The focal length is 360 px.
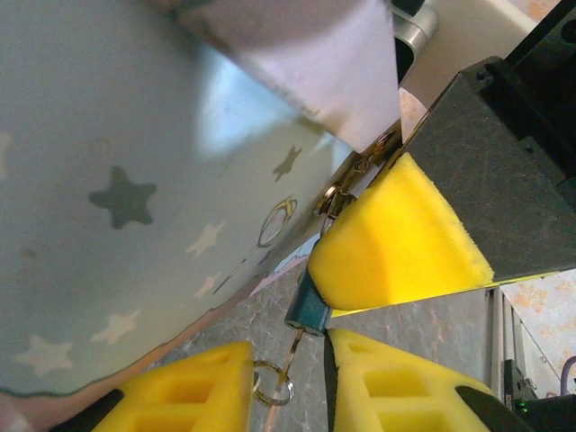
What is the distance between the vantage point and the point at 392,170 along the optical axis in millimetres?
87

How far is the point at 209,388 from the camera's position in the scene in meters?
0.071

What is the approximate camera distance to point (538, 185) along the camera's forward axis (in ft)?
0.285

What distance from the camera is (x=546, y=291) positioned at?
0.629 meters

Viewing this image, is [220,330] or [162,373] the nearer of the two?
[162,373]

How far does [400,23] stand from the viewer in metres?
0.125

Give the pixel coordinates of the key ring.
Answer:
[270,382]

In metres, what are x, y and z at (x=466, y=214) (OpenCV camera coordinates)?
(0.043, -0.001, 0.083)

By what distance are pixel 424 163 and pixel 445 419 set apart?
0.182 feet

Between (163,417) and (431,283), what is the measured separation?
0.062 meters

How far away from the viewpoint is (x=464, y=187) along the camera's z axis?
0.280 ft

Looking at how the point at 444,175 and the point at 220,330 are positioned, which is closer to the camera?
the point at 444,175

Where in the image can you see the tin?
(108, 180)

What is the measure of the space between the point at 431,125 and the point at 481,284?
0.041 meters

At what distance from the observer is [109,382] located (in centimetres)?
6.4

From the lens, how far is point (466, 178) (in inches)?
3.39

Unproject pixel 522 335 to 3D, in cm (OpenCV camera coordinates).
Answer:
(41.9, 20.8, 61.5)

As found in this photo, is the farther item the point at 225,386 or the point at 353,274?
the point at 353,274

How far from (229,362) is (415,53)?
123 mm
